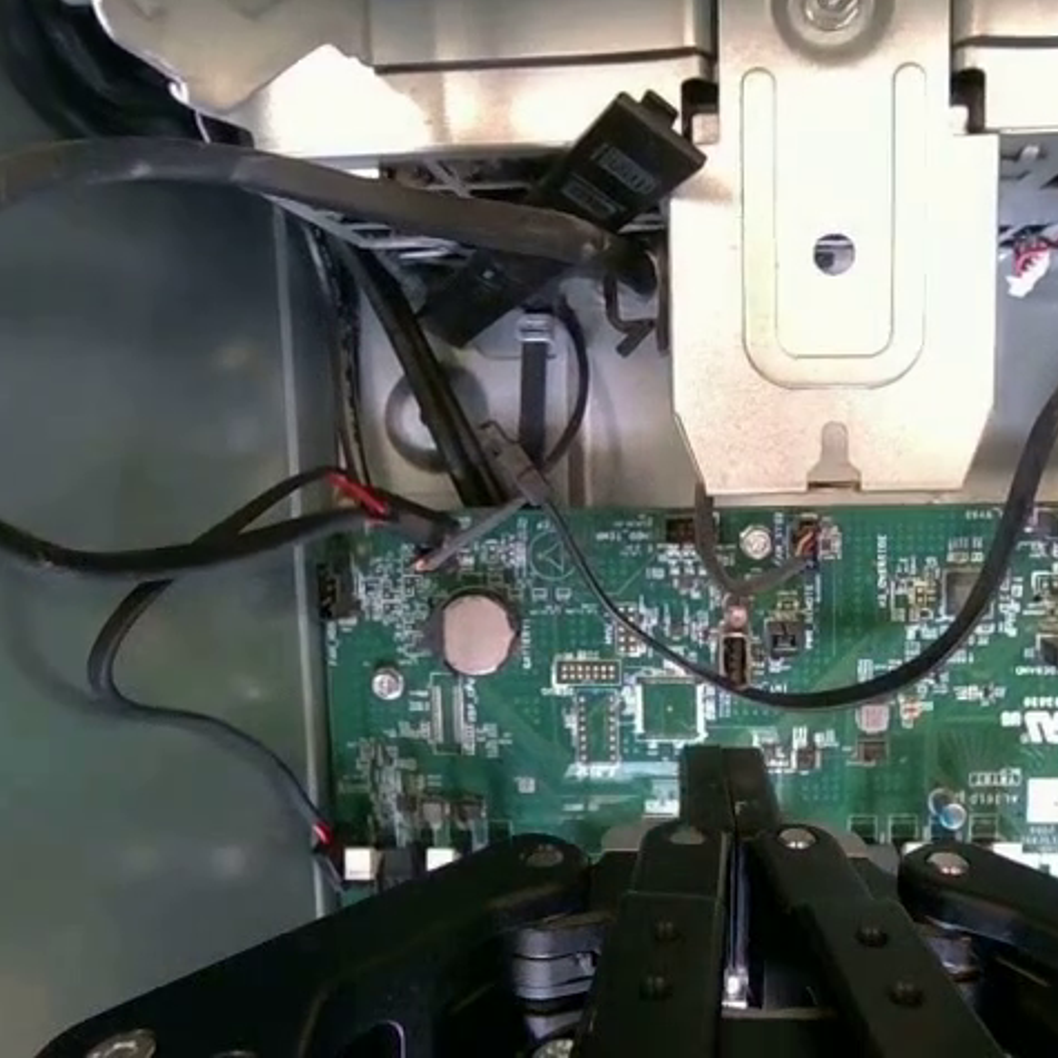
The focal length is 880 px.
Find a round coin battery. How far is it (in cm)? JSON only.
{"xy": [475, 635], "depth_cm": 21.9}
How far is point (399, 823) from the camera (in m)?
0.231
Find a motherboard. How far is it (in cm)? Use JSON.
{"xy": [609, 725], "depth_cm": 22.5}
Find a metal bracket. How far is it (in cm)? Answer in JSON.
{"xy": [834, 277], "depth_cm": 13.1}
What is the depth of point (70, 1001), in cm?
13.8
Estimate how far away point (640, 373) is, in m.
0.230
